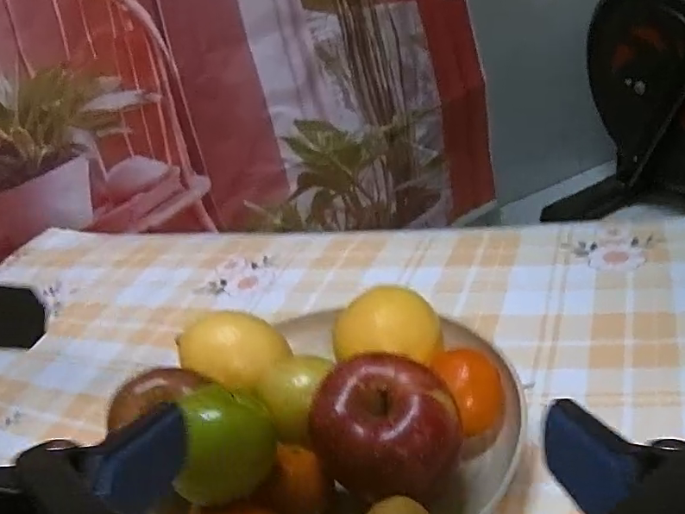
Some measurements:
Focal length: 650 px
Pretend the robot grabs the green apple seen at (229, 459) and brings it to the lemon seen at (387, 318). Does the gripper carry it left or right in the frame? right
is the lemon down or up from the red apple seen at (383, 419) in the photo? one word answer up
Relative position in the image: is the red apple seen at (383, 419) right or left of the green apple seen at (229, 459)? right
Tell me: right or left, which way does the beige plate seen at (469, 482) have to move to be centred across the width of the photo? left
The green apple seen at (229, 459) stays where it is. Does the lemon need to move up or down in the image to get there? down
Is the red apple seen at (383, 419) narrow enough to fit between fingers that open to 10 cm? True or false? True.
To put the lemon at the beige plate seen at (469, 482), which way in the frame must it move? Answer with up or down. down
